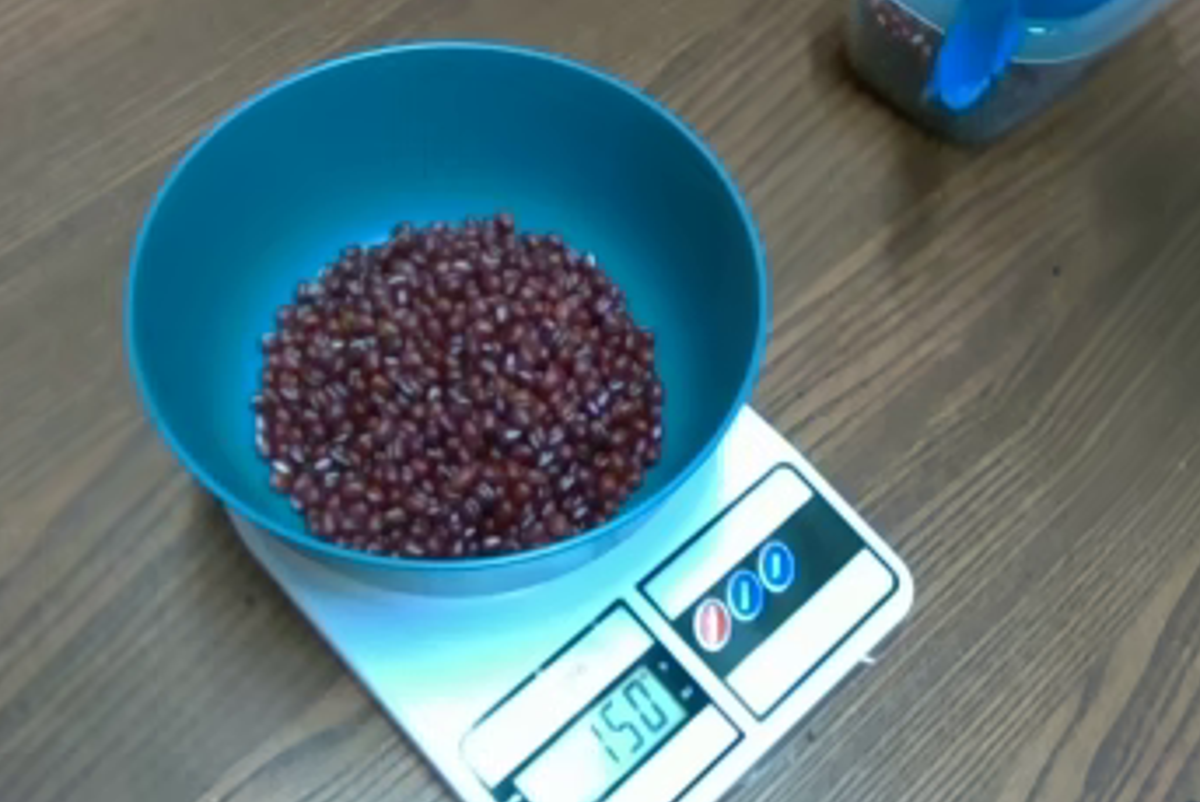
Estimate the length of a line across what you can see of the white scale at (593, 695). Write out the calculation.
Physical size ≈ 15.1 cm
Opposite edges: (405, 733), (758, 418)
Size in the image = √((758 - 405)² + (733 - 418)²) = 473 px
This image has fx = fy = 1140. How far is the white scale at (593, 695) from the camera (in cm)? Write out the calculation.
Depth = focal length × physical size / size in the image = 1140 × 15.1 / 473 = 36.4 cm
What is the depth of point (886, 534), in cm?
38.6
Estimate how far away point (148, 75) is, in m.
0.460
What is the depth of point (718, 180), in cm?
31.9
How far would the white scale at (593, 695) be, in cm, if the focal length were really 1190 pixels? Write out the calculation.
Depth = focal length × physical size / size in the image = 1190 × 15.1 / 473 = 38.0 cm
